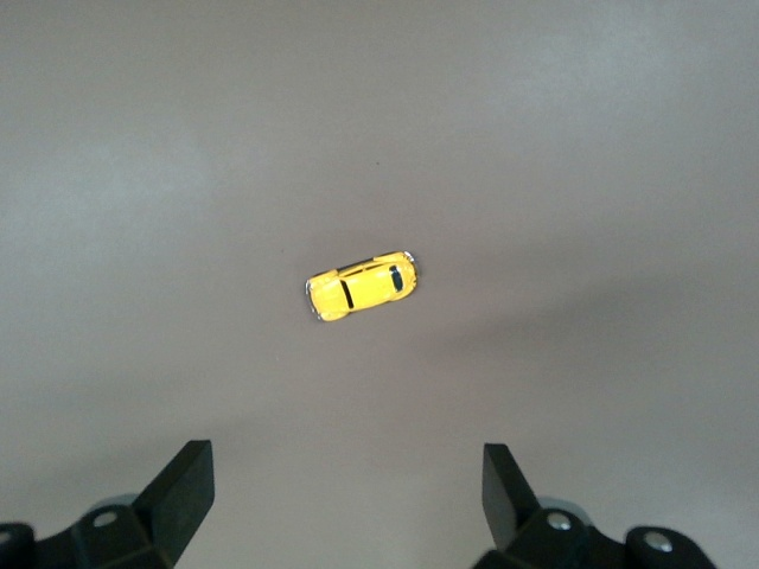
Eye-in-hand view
wrist image vertical delta from the gripper axis to the yellow beetle car located at x=375, y=281: Up 3.2 cm.
fingertip-to-yellow beetle car located at x=375, y=281 lateral offset: Right 0.7 cm.
the yellow beetle car located at x=375, y=281 distance along gripper axis: 28.5 cm.
